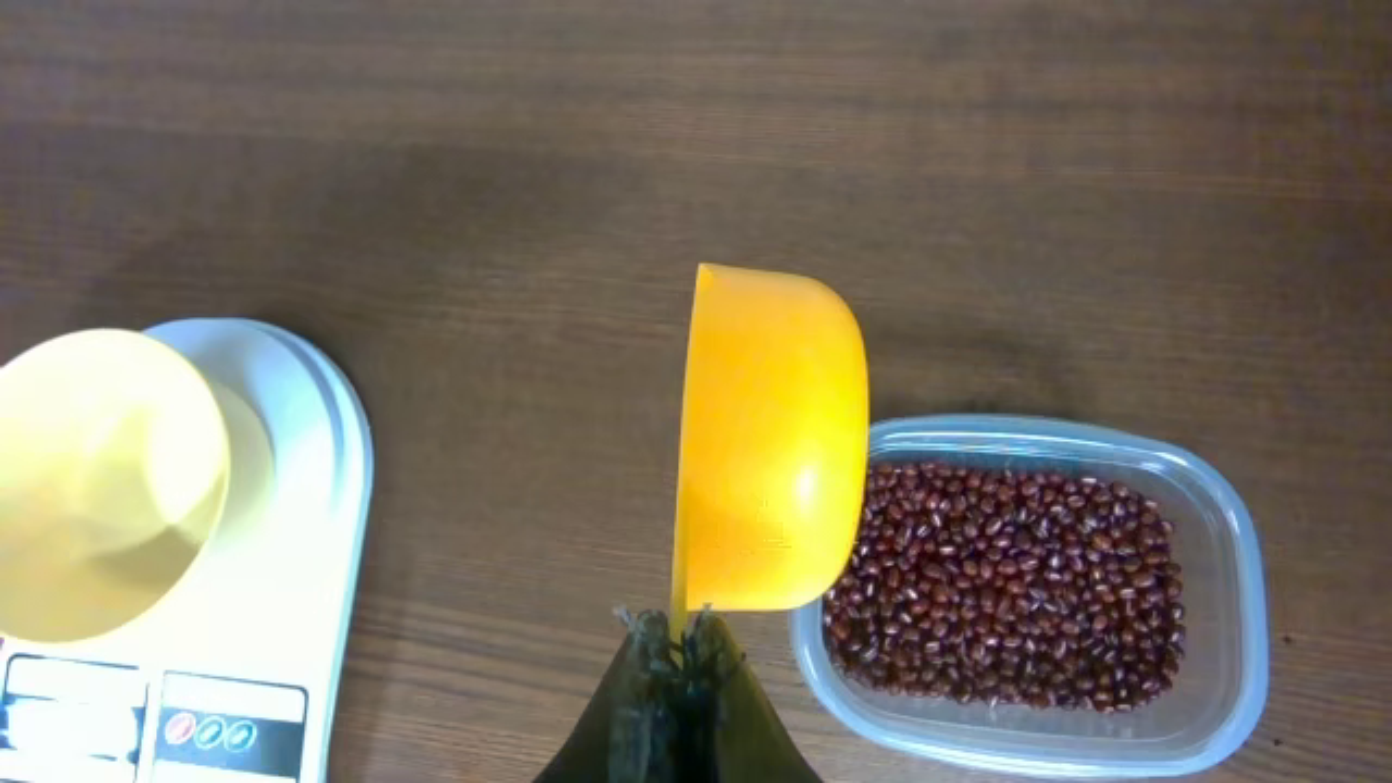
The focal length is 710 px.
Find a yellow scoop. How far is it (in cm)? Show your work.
Position in the image: (775, 409)
Endpoints: (763, 609), (784, 274)
Size in pixels = sqrt((784 - 763)^2 + (609 - 274)^2) = 336 px
Actual size: about 5.2 cm
Depth = focal length * actual size / size in pixels = 710 * 5.2 / 336 = 11.0 cm
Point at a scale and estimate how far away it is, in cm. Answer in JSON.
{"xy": [185, 699], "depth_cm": 30.7}
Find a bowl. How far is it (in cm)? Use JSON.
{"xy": [1171, 738], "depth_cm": 24.0}
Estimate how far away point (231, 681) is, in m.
0.307
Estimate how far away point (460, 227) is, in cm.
37.2
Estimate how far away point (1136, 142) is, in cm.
36.1
